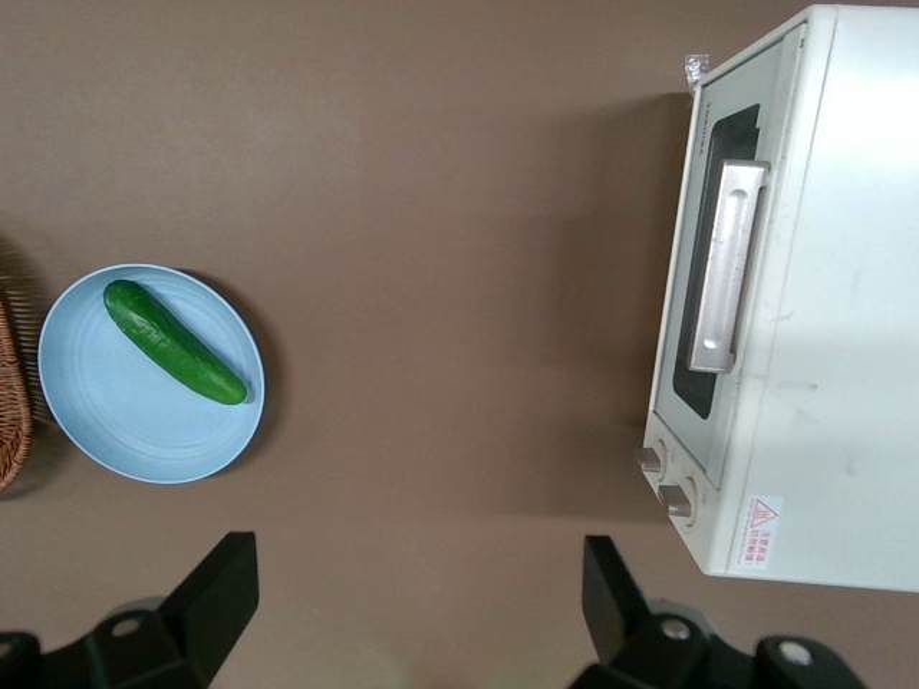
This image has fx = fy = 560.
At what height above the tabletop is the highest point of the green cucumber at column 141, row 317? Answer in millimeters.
43 millimetres

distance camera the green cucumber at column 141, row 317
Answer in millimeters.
510 millimetres

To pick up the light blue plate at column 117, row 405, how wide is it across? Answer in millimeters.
216 millimetres

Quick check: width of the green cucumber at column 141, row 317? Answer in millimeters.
42 millimetres

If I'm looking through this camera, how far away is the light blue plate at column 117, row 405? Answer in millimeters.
566 millimetres

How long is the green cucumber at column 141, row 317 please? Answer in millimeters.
158 millimetres

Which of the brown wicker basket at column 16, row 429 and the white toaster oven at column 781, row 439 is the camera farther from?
the brown wicker basket

